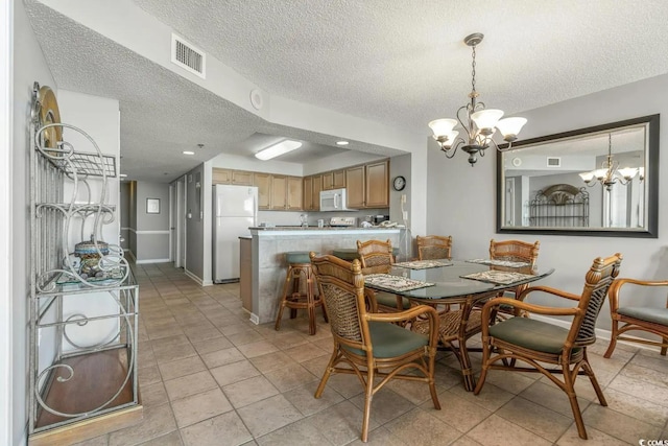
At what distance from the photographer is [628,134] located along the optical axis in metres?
2.81

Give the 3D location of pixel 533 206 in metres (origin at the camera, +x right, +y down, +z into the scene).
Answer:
(2.22, -0.19, 3.41)

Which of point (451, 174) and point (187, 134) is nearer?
point (187, 134)

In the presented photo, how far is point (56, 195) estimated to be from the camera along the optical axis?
6.59 ft

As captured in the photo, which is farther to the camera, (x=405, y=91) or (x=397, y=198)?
(x=397, y=198)

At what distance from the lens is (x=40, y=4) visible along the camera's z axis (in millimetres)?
1401

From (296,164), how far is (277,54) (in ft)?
14.5

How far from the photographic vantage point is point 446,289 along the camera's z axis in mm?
1784

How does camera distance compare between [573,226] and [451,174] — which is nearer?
[573,226]

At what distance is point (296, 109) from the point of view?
10.6ft

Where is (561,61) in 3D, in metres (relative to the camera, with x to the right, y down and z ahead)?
(1.80, -1.28, 2.43)

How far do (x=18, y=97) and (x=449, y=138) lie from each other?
8.16 ft

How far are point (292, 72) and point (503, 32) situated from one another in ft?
5.19

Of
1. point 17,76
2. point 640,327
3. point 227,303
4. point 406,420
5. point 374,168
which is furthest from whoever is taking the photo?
point 374,168

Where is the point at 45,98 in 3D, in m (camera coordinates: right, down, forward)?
(-1.49, -0.64, 1.59)

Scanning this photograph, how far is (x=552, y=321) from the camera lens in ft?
11.0

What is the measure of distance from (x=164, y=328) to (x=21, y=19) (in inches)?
105

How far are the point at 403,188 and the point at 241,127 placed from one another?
236cm

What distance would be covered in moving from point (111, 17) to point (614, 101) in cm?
404

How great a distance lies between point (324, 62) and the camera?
7.98ft

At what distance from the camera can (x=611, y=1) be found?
1774 mm

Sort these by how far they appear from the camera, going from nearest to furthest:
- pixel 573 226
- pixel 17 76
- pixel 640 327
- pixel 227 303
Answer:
1. pixel 17 76
2. pixel 640 327
3. pixel 573 226
4. pixel 227 303

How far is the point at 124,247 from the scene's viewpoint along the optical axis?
31.2 feet
